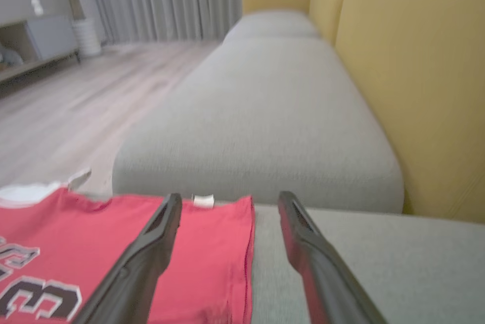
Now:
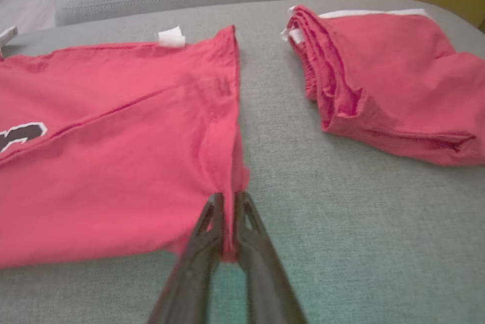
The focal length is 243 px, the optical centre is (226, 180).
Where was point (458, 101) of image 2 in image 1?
out of view
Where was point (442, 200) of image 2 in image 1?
out of view
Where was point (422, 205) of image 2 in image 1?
out of view
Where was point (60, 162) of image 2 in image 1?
out of view
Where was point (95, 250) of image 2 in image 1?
out of view
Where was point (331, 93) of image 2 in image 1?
out of view
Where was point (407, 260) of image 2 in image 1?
out of view
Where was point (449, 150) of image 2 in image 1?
out of view
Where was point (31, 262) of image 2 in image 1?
out of view
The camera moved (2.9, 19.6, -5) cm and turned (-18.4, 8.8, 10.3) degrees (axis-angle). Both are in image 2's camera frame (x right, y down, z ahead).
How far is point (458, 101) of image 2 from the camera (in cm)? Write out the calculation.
Match in image 1: out of view, so can't triangulate
Estimated depth ~ 17.0 cm
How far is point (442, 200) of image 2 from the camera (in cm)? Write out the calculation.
Match in image 1: out of view, so can't triangulate
Estimated depth ~ 15.8 cm
